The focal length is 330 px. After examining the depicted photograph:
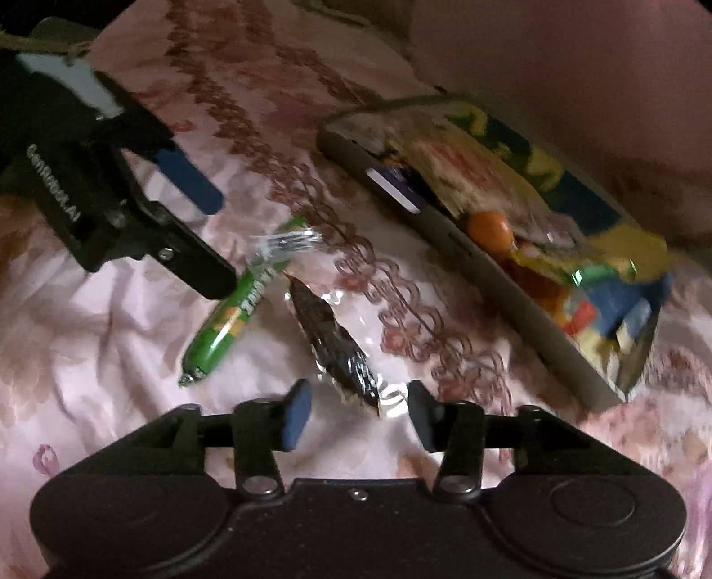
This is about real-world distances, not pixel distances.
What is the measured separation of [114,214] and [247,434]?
0.09 m

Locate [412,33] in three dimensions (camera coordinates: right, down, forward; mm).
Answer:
(107, -499, 510)

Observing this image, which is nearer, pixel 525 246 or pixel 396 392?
pixel 396 392

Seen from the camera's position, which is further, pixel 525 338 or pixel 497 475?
pixel 525 338

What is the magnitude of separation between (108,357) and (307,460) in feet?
0.42

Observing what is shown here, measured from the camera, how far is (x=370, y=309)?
0.707ft

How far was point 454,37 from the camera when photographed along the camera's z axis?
0.50 metres

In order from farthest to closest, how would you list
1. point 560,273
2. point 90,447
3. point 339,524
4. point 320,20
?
point 320,20, point 560,273, point 90,447, point 339,524

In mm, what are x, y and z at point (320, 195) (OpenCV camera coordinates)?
(-30, -78, 271)

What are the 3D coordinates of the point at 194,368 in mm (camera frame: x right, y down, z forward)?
(-85, 41, 160)

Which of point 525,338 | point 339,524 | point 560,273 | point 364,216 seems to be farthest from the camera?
point 364,216

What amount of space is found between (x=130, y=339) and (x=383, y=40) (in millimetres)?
718

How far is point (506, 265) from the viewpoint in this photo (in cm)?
22.0

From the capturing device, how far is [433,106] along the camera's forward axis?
0.39 metres

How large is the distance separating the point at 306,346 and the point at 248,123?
0.27 metres

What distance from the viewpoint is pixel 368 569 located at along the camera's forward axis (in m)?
0.04

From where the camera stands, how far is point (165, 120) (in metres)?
0.31

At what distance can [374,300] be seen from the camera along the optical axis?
0.22 metres

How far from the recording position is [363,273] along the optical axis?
23.3 cm

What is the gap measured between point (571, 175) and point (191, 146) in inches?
17.46

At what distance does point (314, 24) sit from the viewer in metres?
0.55

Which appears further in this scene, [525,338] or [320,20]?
[320,20]

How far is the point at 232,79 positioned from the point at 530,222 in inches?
16.87
